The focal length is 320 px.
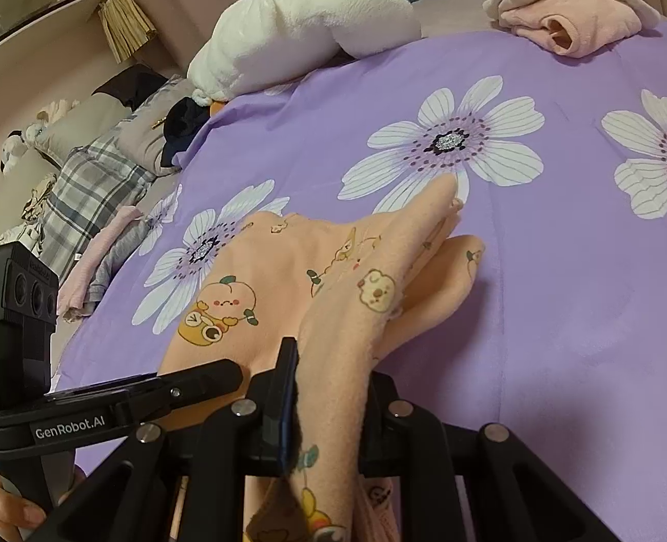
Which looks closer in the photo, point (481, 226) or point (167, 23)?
point (481, 226)

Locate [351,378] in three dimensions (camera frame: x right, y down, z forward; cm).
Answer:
(0.5, 2.9, 8.2)

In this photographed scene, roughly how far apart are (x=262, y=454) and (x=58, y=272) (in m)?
0.889

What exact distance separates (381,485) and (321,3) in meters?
0.536

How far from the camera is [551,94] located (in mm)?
264

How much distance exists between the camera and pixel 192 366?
0.159 m

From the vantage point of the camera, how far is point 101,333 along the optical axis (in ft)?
1.327

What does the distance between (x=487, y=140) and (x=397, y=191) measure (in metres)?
0.117

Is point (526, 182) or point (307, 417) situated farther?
point (526, 182)

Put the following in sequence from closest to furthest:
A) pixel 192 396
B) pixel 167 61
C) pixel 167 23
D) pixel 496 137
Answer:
pixel 192 396 < pixel 496 137 < pixel 167 23 < pixel 167 61

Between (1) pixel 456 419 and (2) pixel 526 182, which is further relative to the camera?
(2) pixel 526 182

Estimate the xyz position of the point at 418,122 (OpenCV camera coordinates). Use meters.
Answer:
(0.111, -0.190, 0.364)

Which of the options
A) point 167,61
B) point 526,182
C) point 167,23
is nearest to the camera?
point 526,182

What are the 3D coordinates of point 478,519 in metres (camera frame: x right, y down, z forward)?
(0.036, 0.061, 0.053)

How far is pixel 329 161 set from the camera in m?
0.397

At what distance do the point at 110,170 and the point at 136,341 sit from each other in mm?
782

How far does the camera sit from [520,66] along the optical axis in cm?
30.2

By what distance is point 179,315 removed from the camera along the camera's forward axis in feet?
1.074

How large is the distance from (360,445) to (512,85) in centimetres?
42.2

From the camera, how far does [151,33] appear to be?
38.67 inches

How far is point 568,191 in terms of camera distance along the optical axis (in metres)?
0.200

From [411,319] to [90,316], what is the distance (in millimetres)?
620

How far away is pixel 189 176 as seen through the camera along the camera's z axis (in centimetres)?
54.6
